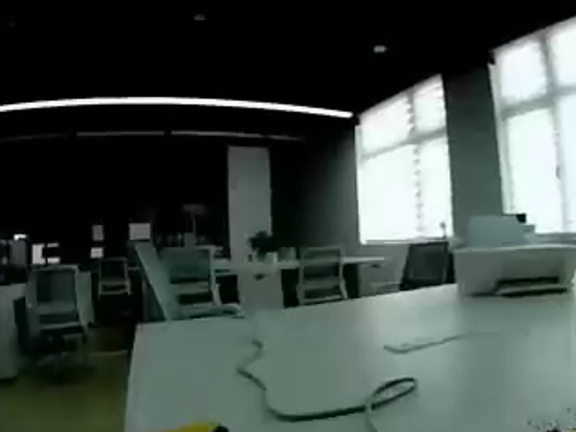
Depth reading at the printer near x=512, y=266? Round it. Tell me briefly.
Seen from the camera, the printer near x=512, y=266 lies at a depth of 1.1 m.
From where the camera is, is the point at x=485, y=319 the more distant one compared to the point at x=512, y=83? Return a boolean.
false
Now find how far the point at x=485, y=319 is from the printer near x=512, y=266. Round it. Tell me briefly.
The distance of the printer near x=512, y=266 from the point at x=485, y=319 is about 0.4 m.
The point at x=183, y=207 vs the point at x=485, y=145: is the first one nearer the camera? Return a boolean.
false
